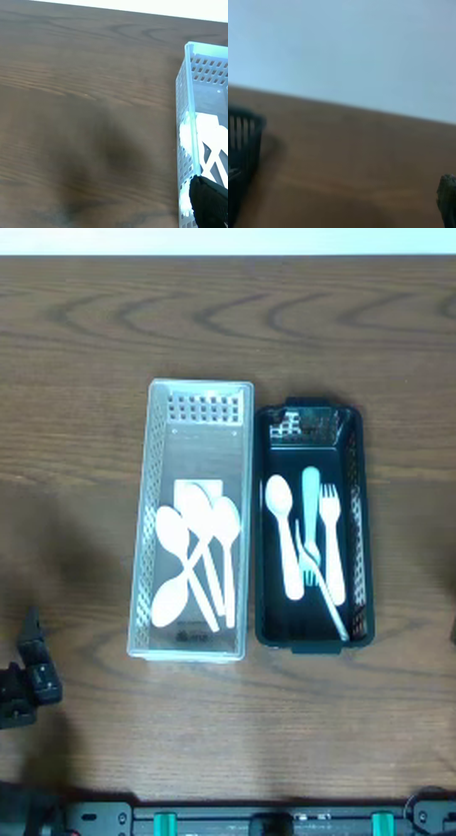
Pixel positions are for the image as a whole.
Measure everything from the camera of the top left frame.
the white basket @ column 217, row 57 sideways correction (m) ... 0.24 to the right
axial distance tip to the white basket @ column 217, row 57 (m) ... 0.32
